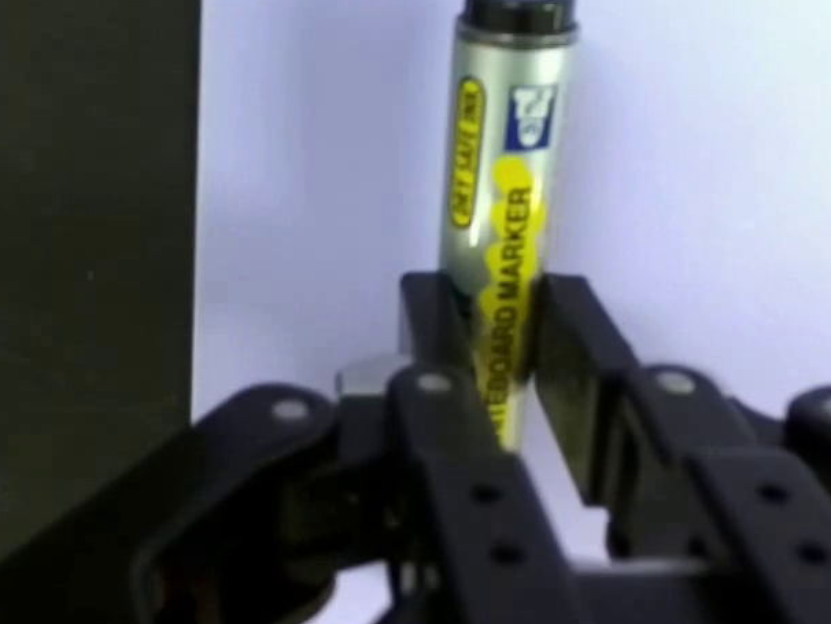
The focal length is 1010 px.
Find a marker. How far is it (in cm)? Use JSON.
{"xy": [519, 11], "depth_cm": 14.7}
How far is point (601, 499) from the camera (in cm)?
14.1
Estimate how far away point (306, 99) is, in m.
0.182
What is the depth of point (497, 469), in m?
0.102
